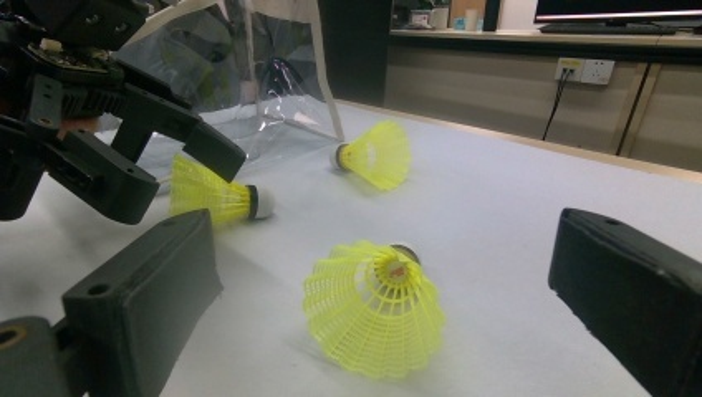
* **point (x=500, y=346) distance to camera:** 7 in
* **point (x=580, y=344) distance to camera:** 7 in
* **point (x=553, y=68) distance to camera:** 57 in
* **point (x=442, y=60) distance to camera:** 70 in
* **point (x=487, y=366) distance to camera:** 7 in
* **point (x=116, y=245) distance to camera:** 10 in
